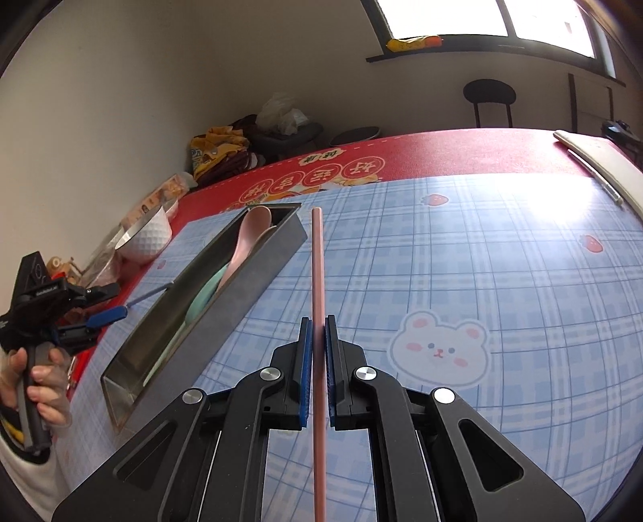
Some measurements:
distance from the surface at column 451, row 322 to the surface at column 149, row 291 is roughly 419 mm
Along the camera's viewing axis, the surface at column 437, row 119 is 883 mm out.
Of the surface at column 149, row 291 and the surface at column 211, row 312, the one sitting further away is the surface at column 149, row 291.
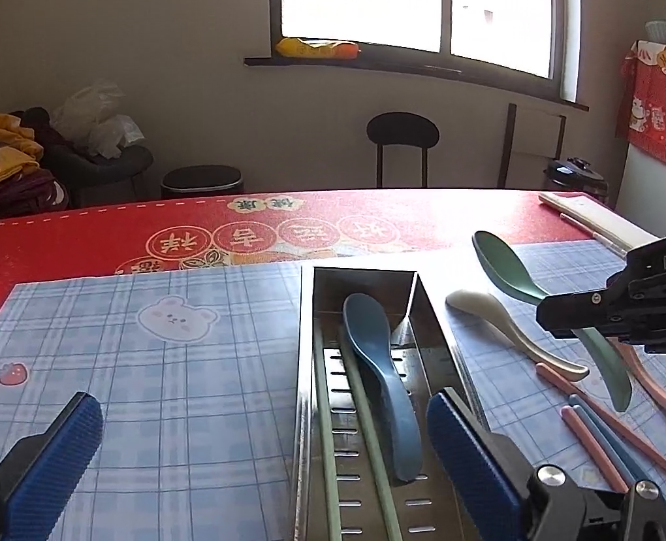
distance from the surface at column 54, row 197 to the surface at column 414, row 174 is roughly 1128 mm
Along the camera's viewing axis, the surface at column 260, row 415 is 223 mm out.
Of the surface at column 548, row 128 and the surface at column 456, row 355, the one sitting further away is the surface at column 548, row 128.
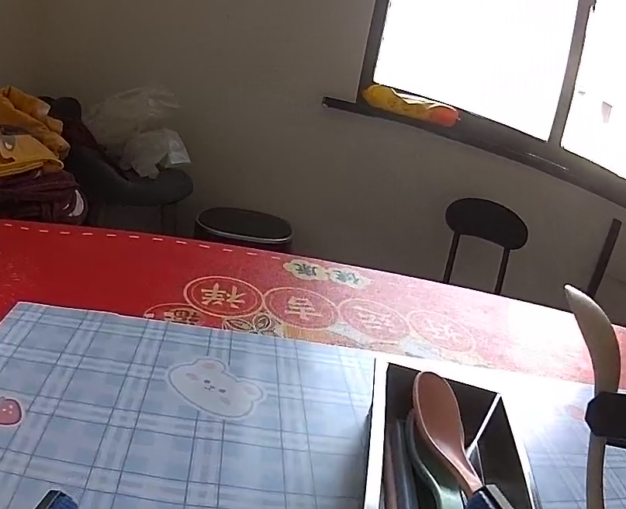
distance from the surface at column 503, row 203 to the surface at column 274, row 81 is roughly 726 mm
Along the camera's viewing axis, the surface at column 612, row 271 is 1460 mm out.
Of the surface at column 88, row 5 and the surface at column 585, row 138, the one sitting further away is the surface at column 585, row 138.
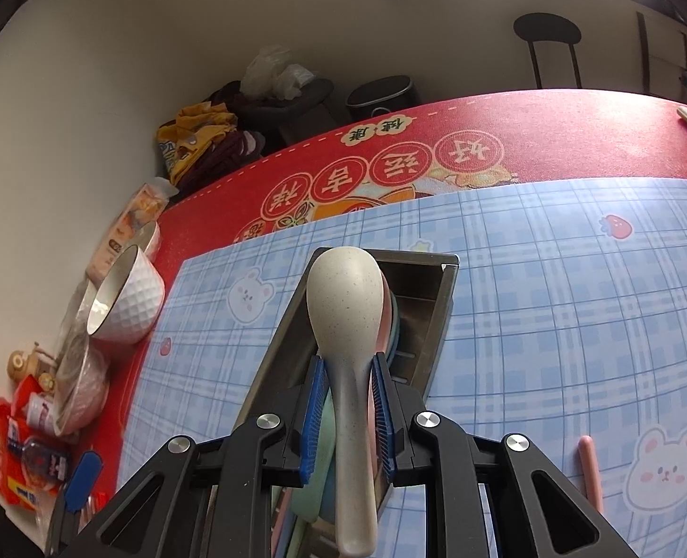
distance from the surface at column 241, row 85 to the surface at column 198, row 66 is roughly 328 mm
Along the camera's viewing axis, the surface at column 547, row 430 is 107 mm out.
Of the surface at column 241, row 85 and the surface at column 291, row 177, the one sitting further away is the surface at column 241, row 85.
